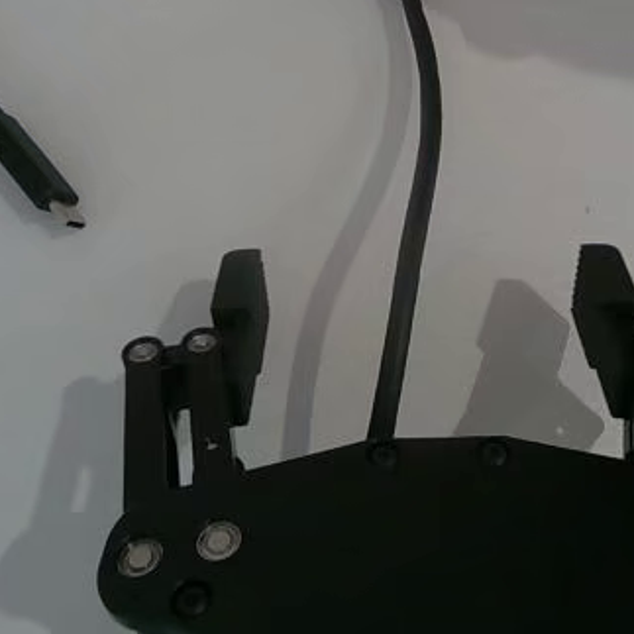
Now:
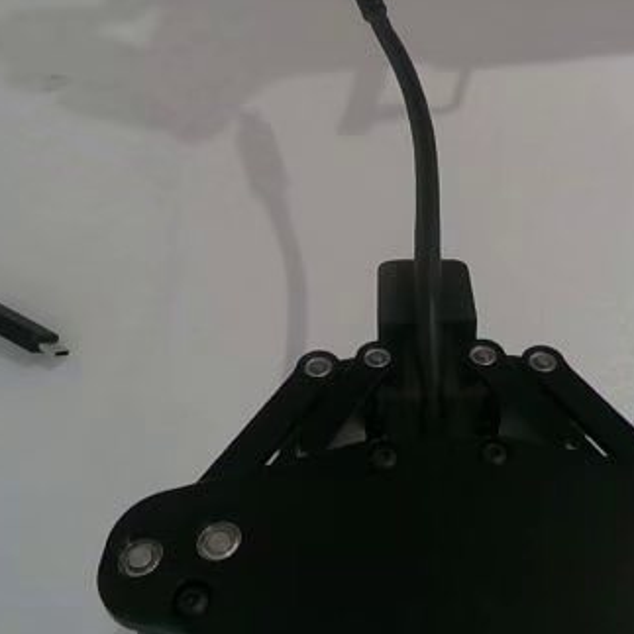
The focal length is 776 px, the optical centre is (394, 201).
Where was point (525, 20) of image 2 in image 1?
out of view
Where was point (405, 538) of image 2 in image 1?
on the gripper
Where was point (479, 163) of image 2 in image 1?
out of view
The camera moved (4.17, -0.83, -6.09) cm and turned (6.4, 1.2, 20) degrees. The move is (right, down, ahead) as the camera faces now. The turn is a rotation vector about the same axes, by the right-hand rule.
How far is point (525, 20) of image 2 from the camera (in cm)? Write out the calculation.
Same point in image 1: out of view, so can't triangulate
Depth ≈ 30.3 cm
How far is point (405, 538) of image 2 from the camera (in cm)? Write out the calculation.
Same point in image 1: it moves with the camera, so can't triangulate
Depth ≈ 10.1 cm
